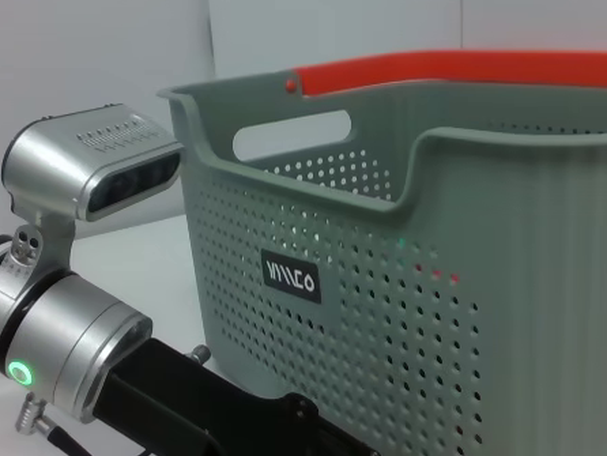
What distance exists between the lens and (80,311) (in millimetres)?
398

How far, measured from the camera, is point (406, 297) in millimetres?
380

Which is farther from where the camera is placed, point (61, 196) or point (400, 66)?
point (400, 66)

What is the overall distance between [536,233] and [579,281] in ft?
0.08

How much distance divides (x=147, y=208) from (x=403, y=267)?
2.177 feet

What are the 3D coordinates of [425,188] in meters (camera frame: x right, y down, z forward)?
(0.051, -0.017, 0.348)

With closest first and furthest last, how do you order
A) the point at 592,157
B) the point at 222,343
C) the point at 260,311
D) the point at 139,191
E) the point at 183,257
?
the point at 592,157 → the point at 139,191 → the point at 260,311 → the point at 222,343 → the point at 183,257

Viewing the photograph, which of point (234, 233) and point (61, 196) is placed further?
point (234, 233)

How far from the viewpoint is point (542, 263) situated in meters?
0.32

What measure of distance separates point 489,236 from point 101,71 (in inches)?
27.22

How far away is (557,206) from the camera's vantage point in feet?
1.01

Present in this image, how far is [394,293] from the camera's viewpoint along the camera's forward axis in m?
0.39

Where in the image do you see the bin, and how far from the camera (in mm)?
(493, 289), 338 mm

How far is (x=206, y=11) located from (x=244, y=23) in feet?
0.27

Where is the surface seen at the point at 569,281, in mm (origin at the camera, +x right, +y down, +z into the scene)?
(101, 20, 317)

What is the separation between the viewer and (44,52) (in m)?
0.89

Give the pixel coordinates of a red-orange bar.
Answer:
(493, 70)

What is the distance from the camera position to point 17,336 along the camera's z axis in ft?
1.29

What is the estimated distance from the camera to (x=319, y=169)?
0.66 m
